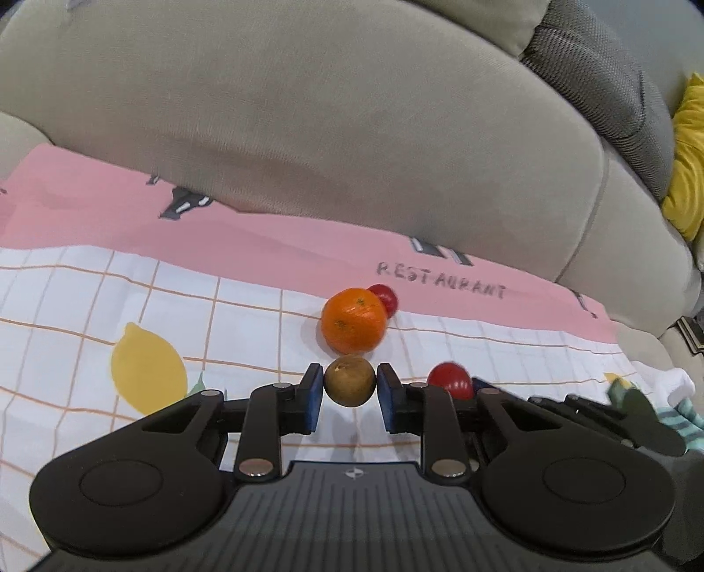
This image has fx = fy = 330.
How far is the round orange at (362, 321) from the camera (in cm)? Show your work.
Actual size ≈ 4.6 cm
Opposite edges: (320, 321), (387, 321)
Size in pixels = 387 − 320 = 67 px
Depth = focal length × actual size / size in pixels = 330 × 4.6 / 67 = 22.7 cm
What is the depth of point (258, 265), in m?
0.25
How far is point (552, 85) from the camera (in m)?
0.36
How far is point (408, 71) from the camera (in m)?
0.28
